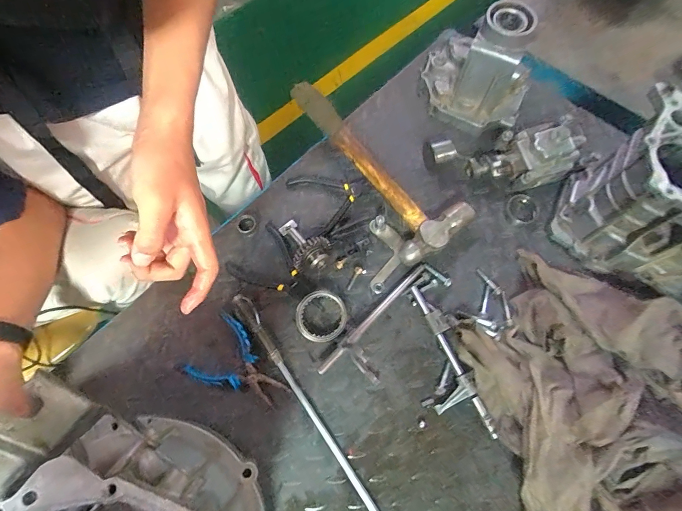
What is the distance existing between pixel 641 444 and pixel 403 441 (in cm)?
27.0

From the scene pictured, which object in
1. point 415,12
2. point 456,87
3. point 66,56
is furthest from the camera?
point 415,12

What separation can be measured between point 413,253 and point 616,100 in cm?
48.9

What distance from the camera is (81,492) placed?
284mm

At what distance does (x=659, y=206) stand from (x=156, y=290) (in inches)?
26.87

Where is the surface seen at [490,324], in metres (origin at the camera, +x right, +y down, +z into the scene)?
(0.220, 0.102, 0.539)

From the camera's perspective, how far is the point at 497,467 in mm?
474

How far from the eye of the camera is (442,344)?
20.61 inches

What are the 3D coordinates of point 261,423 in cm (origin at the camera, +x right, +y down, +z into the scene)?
(-10.8, 22.9, 49.8)

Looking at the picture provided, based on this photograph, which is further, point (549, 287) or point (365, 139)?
point (365, 139)

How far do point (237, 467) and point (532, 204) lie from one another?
0.59 meters

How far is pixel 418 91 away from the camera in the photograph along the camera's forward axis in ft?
2.31

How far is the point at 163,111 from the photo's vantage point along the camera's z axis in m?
0.31

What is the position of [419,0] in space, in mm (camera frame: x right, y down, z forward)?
(398, -1288, 1848)

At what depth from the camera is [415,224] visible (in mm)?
565

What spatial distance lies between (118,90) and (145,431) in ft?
1.33

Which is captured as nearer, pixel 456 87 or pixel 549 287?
pixel 549 287

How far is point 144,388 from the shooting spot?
1.709ft

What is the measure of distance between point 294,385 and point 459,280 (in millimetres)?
293

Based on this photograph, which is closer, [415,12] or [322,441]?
[322,441]

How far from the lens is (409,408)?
0.50 meters

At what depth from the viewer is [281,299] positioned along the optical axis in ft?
1.82

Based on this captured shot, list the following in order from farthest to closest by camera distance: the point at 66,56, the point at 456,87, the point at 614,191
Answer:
1. the point at 456,87
2. the point at 614,191
3. the point at 66,56
